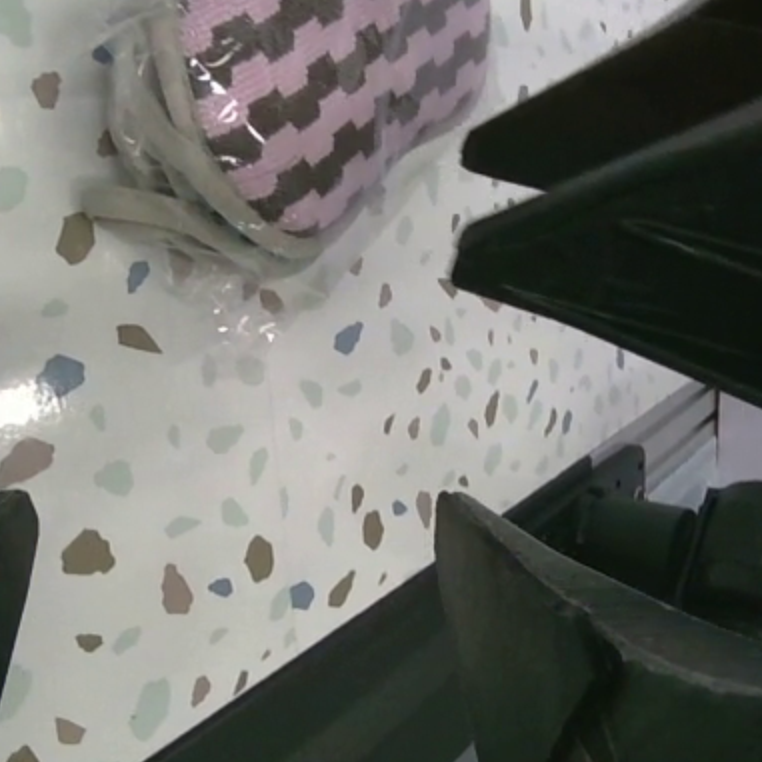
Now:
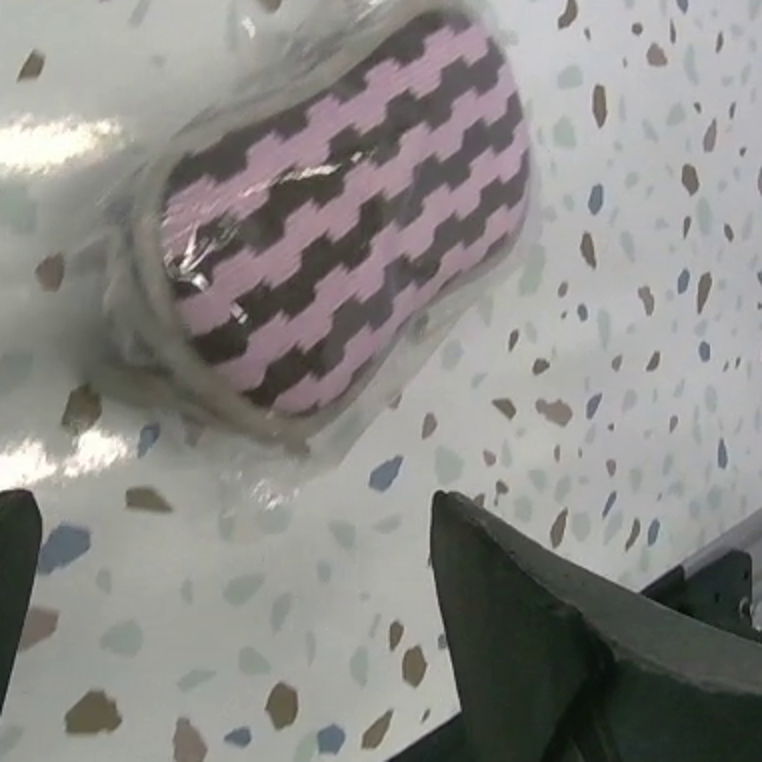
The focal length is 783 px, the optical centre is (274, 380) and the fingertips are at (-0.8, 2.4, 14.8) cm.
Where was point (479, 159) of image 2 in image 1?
[453, 9]
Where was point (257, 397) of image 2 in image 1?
[264, 210]
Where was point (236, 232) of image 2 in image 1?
[251, 36]
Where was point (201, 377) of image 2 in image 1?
[213, 183]
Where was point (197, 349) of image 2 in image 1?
[212, 152]
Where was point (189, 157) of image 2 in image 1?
out of view
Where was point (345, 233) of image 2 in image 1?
[344, 56]
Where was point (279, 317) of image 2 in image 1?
[288, 128]
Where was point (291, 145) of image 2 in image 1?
out of view
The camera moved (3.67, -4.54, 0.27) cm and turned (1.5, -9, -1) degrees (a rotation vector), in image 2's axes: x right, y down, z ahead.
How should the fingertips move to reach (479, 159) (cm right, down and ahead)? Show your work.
In image 1: (453, 9)
Lens distortion: small
With the camera's turn undone = (453, 9) rotated by (-1.5, 9, 1) degrees = (592, 20)
Shift in y = 20 - 159 = -139 px
Pixels from centre = 20 - 380 = -360 px
Depth = (focal length * move down - pixels from centre * move ahead) / shift = (783 * (-4.54) - (-360) * 0.27) / (-139) = (-3554.82 - (-97.2)) / (-139) = -3457.62 / (-139) = 24.9 cm
Right of the camera = (x - centre x) * depth / focal length = (479 - 274) * 24.9 / 783 = 6.5 cm
Down from the camera = (y - centre y) * depth / focal length = (159 - 380) * 24.9 / 783 = -7.0 cm
From the fingertips = (right, down, depth) - fingertips = (6.5, -7.0, 24.9) - (-0.8, 2.4, 14.8) = (7.3, -9.4, 10.1) cm
Between the fingers? no
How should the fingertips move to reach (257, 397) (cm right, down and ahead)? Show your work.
In image 1: (264, 210)
Lens distortion: small
With the camera's turn undone = (264, 210) rotated by (-1.5, 9, 1) degrees = (390, 231)
Shift in y = 231 - 397 = -166 px
Pixels from centre = 231 - 380 = -149 px
Depth = (focal length * move down - pixels from centre * move ahead) / shift = (783 * (-4.54) - (-149) * 0.27) / (-166) = (-3554.82 - (-40.23)) / (-166) = -3514.59 / (-166) = 21.2 cm
Right of the camera = (x - centre x) * depth / focal length = (257 - 274) * 21.2 / 783 = -0.5 cm
Down from the camera = (y - centre y) * depth / focal length = (397 - 380) * 21.2 / 783 = 0.5 cm
From the fingertips = (right, down, depth) - fingertips = (-0.5, 0.5, 21.2) - (-0.8, 2.4, 14.8) = (0.3, -1.9, 6.4) cm
Between the fingers? no
